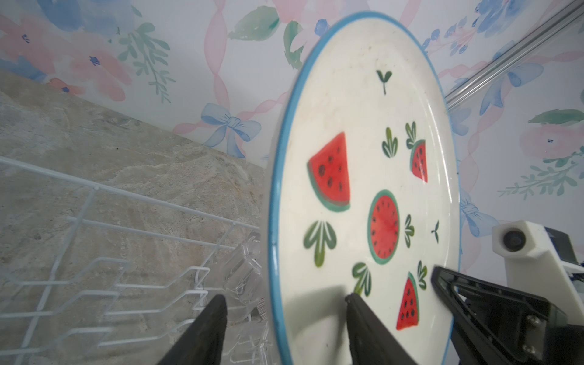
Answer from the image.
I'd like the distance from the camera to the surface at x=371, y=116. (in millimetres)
115 mm
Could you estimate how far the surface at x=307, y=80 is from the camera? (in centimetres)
7.5 cm
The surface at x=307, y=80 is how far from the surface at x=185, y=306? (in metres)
0.316 m
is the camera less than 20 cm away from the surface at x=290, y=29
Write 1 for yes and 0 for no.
0
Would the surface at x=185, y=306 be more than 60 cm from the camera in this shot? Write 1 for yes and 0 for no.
0
